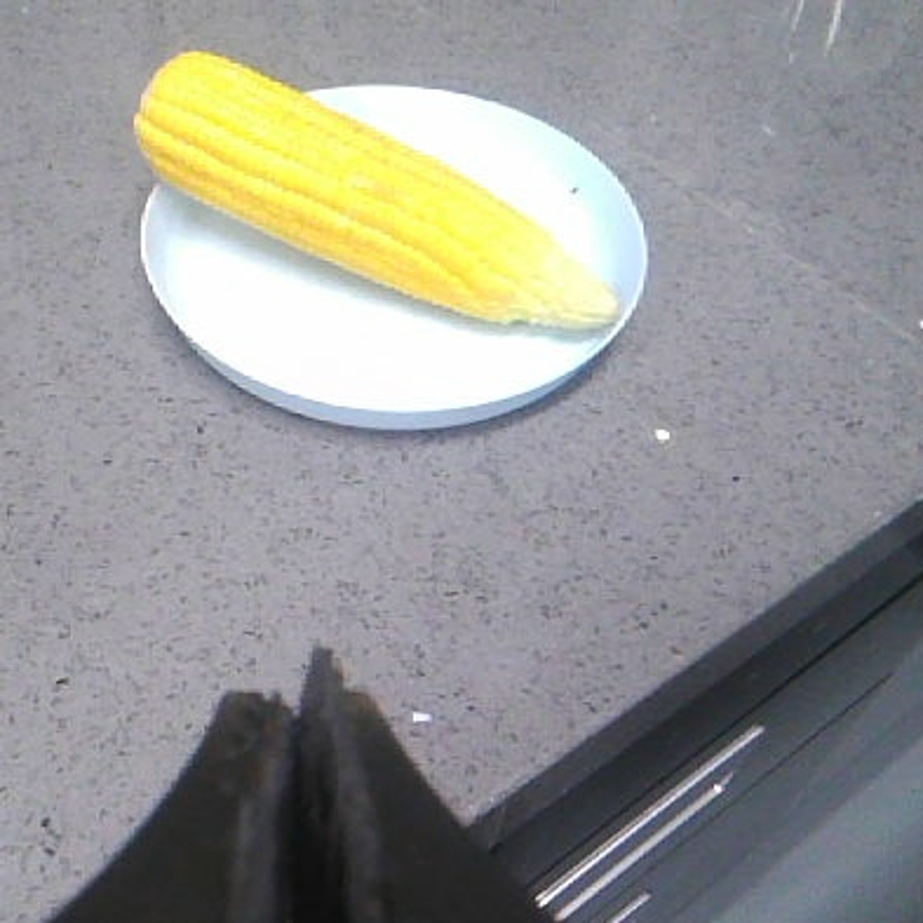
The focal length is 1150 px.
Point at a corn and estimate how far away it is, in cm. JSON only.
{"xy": [231, 135], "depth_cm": 39.9}
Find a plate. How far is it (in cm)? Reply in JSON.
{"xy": [313, 339], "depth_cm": 41.0}
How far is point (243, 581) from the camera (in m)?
0.351
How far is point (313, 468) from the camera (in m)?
0.379
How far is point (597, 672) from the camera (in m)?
0.332
